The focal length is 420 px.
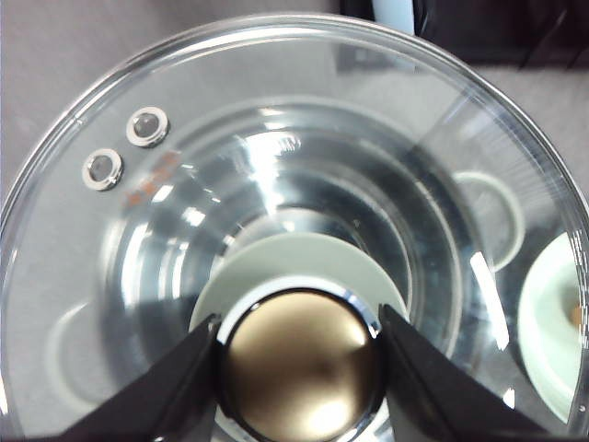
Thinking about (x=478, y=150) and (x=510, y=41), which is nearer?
(x=478, y=150)

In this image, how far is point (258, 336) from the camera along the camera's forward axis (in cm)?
9.3

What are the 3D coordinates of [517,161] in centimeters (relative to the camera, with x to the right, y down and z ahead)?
(9.9, -2.7, 19.6)

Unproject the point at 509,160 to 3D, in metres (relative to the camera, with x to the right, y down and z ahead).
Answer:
(0.107, -0.031, 0.221)

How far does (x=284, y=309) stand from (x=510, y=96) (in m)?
0.428

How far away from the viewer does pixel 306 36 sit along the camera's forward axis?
0.606 feet

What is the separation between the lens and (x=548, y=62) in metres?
0.428

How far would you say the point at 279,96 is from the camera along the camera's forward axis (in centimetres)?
22.1

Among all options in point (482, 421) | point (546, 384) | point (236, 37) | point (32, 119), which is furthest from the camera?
point (32, 119)

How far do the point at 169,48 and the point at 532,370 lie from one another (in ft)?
1.304

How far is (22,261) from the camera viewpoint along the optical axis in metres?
0.177

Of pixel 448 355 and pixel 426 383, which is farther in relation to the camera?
pixel 448 355

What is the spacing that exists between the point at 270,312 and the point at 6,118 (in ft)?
1.446

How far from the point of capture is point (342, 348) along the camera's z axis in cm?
9.3

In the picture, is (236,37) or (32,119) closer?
(236,37)

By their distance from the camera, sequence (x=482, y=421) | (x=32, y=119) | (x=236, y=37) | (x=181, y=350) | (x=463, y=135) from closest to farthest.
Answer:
(x=482, y=421)
(x=181, y=350)
(x=236, y=37)
(x=463, y=135)
(x=32, y=119)

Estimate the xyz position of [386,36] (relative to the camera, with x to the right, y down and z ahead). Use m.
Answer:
(0.034, -0.079, 0.179)

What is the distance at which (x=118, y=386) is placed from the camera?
0.208m

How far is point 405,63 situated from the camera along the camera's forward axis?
0.630 feet

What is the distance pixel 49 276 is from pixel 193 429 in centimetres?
14.3

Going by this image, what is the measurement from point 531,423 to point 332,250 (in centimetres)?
7.2

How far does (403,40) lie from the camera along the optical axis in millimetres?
179

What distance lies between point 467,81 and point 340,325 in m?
0.137
